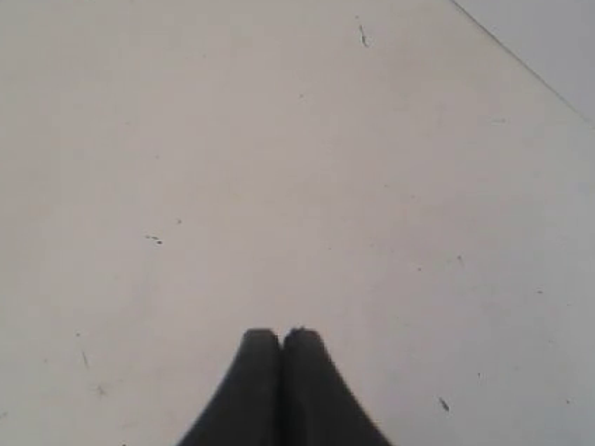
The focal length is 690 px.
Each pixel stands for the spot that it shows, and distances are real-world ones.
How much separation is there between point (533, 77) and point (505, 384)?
0.765ft

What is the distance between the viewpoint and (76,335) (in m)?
0.279

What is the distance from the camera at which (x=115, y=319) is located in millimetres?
286

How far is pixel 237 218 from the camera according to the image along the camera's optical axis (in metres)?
0.333

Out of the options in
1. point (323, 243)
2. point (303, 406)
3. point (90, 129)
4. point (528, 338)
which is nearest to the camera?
point (303, 406)

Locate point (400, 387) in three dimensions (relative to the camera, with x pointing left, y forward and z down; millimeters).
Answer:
(-39, 270, 63)

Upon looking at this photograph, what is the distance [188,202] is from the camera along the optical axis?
1.110 ft

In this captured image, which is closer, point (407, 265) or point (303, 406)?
point (303, 406)

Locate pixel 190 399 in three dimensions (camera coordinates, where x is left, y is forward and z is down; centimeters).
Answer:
(4.0, 26.1, 6.6)

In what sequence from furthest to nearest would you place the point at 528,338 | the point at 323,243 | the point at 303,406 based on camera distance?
1. the point at 323,243
2. the point at 528,338
3. the point at 303,406

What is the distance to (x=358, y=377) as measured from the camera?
0.271m

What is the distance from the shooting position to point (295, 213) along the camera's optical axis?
33.6 cm

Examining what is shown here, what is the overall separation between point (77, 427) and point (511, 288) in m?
0.188

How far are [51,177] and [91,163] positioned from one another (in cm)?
2.2

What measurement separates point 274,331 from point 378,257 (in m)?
0.065

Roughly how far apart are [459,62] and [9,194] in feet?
0.930

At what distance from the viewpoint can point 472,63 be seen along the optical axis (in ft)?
1.461

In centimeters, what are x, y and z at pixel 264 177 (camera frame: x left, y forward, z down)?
(1.7, 35.5, -2.4)

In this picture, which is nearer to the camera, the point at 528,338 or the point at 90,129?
the point at 528,338

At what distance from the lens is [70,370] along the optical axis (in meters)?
0.268

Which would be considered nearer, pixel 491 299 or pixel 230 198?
pixel 491 299

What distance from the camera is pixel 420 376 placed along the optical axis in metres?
0.274

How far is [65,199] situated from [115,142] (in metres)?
0.050
